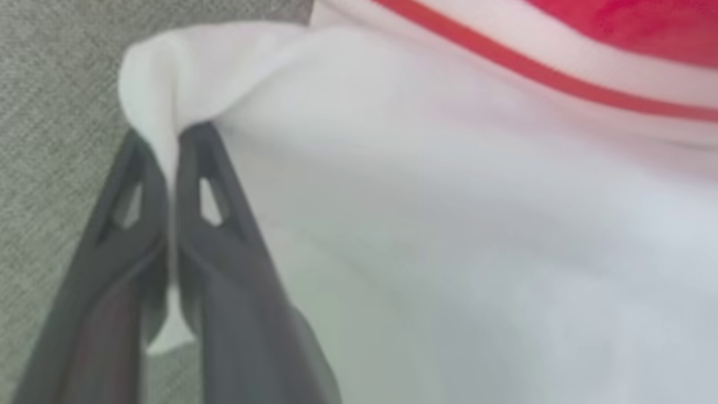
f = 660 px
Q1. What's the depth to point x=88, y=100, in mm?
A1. 123 millimetres

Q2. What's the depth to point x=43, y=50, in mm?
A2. 120 millimetres

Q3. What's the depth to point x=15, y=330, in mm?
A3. 131 millimetres

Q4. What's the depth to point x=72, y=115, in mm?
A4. 123 millimetres

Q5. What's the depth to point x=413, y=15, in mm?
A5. 125 millimetres

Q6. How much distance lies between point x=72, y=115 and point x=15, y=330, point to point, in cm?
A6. 4.7 centimetres

